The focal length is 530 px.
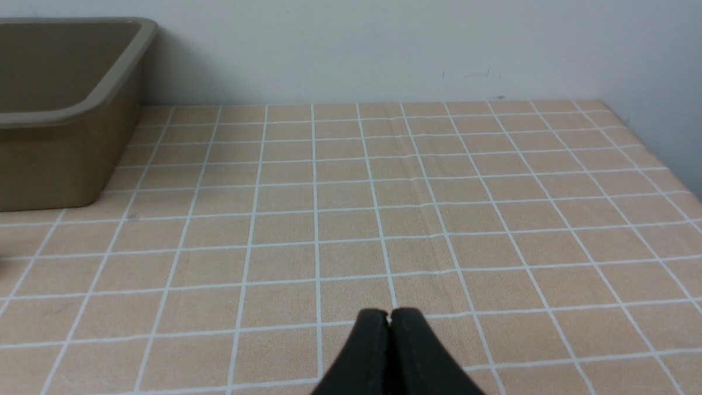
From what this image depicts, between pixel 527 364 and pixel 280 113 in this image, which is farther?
pixel 280 113

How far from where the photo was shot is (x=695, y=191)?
2.184 ft

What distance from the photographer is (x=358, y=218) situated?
0.40 metres

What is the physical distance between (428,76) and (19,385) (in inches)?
17.53

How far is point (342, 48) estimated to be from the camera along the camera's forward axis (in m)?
0.55

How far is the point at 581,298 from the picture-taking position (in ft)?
1.09

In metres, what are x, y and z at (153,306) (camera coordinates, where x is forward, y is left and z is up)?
(0.331, 0.121, -0.067)

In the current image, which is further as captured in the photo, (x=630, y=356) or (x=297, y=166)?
(x=297, y=166)

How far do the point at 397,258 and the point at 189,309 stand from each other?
0.455 feet

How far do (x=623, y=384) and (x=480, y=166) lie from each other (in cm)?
23.2

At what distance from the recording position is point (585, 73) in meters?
0.57

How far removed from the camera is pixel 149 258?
0.37 meters

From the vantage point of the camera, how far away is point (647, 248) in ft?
1.23

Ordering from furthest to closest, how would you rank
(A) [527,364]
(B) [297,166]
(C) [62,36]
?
(C) [62,36] > (B) [297,166] > (A) [527,364]

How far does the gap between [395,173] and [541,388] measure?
22.7cm

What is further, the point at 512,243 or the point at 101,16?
the point at 101,16

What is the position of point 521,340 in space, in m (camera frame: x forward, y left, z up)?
(0.305, -0.099, -0.083)

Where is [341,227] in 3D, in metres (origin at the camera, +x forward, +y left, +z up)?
(0.396, 0.007, -0.022)

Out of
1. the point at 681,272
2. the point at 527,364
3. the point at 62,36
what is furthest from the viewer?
the point at 62,36

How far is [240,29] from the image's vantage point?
0.53 metres

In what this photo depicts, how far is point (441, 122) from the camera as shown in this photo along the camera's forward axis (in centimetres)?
54.2

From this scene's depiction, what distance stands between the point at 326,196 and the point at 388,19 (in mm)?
209

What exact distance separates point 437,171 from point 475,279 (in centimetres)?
13.8
